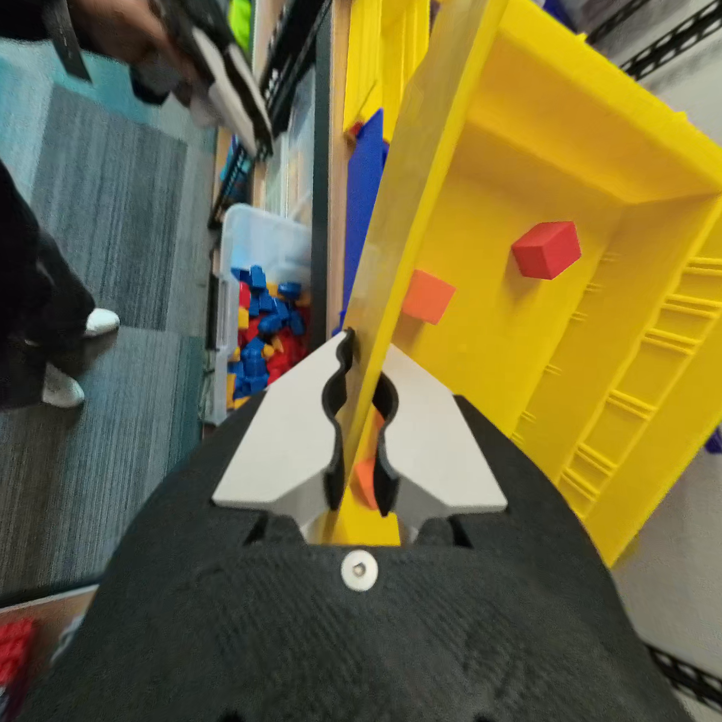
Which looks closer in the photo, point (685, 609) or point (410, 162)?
point (410, 162)

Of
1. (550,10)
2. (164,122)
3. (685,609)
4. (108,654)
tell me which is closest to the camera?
(108,654)

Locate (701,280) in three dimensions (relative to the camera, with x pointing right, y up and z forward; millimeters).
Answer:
(208, 49, 185)

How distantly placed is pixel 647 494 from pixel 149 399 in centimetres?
150.1

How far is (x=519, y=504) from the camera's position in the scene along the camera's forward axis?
0.210 ft

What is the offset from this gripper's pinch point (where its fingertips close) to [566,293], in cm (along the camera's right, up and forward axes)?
(15.4, 3.6, 7.4)

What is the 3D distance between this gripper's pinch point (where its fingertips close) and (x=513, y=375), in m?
0.15

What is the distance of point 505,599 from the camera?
0.05 metres

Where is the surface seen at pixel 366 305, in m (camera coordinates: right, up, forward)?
(0.002, 0.024, 0.131)

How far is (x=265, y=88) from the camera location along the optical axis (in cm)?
81.3

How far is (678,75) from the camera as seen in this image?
637 millimetres

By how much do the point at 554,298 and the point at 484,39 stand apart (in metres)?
0.18

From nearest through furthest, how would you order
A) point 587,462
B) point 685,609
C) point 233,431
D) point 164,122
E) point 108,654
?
point 108,654 < point 233,431 < point 587,462 < point 685,609 < point 164,122

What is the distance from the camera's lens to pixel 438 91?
0.340 ft

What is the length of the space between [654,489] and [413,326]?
181 millimetres

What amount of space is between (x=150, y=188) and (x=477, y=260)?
5.470ft

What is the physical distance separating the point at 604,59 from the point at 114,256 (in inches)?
62.72

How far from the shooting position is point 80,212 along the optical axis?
1187 millimetres

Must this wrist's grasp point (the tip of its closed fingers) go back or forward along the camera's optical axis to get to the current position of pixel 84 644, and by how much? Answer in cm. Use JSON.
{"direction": "back", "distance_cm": 10.8}

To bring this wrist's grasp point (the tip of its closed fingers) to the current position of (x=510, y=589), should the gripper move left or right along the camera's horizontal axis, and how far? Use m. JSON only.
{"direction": "right", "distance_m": 0.024}

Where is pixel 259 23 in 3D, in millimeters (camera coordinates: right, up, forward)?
(-316, 1049, 941)

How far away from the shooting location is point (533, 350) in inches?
9.36

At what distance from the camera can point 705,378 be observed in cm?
17.7

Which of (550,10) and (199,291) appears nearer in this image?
(550,10)

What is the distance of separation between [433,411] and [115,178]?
69.08 inches

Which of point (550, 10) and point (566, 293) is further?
point (550, 10)

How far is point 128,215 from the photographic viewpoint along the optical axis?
50.28 inches
